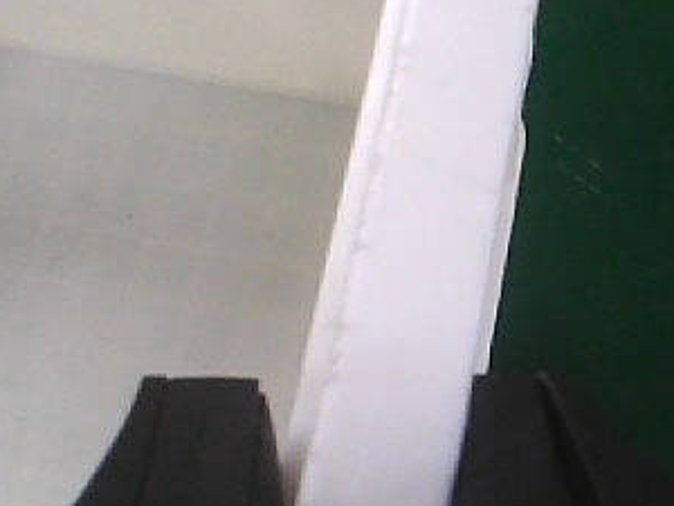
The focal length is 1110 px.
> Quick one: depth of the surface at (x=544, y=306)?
40.3 cm
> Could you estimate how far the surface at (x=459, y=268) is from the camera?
11.8 cm
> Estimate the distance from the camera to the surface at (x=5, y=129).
37.1 cm
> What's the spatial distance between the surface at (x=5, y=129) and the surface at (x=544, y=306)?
19.7 cm
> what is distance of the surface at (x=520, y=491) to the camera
9.7 cm
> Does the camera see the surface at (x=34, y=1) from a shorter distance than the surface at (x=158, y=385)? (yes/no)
no
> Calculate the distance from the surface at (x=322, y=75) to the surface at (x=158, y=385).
25.5 cm
